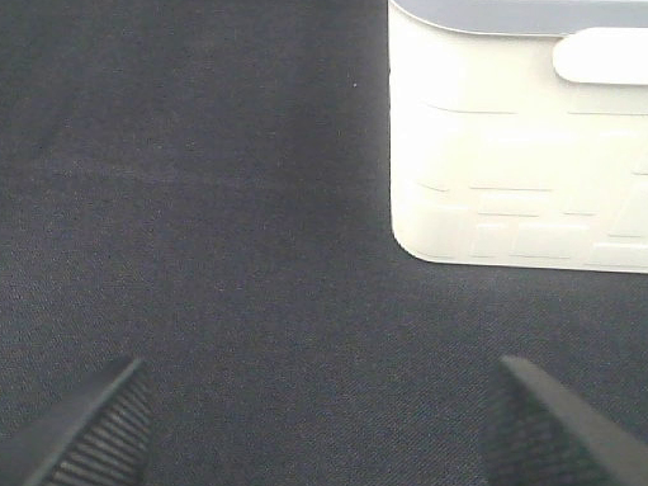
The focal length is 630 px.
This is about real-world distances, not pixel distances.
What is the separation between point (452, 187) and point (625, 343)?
13.8cm

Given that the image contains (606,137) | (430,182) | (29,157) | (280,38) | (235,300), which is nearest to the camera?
(606,137)

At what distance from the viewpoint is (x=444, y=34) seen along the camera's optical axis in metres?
0.253

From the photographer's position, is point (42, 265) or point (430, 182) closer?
point (430, 182)

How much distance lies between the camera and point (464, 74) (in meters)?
0.267

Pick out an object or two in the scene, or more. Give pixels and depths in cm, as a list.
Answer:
- white bin (544, 146): 29.7 cm

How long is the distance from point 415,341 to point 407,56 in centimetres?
16.5

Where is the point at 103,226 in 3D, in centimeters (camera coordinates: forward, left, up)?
(42.9, 14.9, 1.1)

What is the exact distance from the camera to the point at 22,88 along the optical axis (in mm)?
537

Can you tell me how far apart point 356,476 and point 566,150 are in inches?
7.35

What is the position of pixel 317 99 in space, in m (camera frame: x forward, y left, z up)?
(0.513, 0.005, 0.116)

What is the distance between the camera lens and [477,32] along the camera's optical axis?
9.67 inches

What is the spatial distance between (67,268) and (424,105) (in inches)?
9.95

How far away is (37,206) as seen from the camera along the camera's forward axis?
0.444m

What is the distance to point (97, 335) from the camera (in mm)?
373

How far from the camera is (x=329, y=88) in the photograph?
52.3 cm

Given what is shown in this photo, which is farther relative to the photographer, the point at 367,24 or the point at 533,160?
the point at 367,24

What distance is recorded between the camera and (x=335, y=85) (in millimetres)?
525
